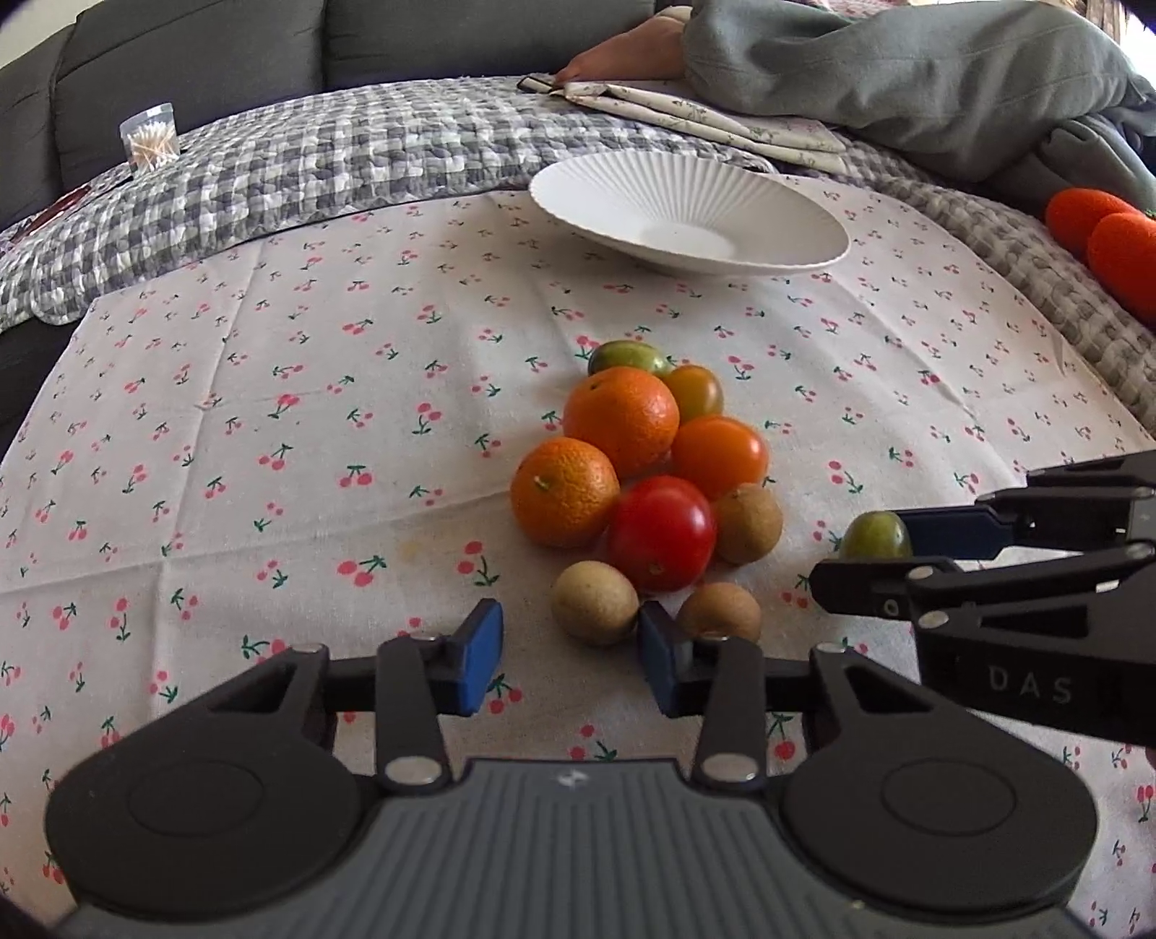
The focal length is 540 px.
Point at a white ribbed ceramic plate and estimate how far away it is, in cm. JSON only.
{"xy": [578, 188], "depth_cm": 34.6}
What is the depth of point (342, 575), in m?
0.181
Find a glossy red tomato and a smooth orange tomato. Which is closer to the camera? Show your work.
Glossy red tomato: pixel (661, 533), depth ≈ 16.4 cm
Smooth orange tomato: pixel (719, 456), depth ≈ 19.2 cm
Compare the depths: 16.4 < 19.2
Closer: glossy red tomato
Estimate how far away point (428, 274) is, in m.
0.314
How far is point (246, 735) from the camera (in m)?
0.061
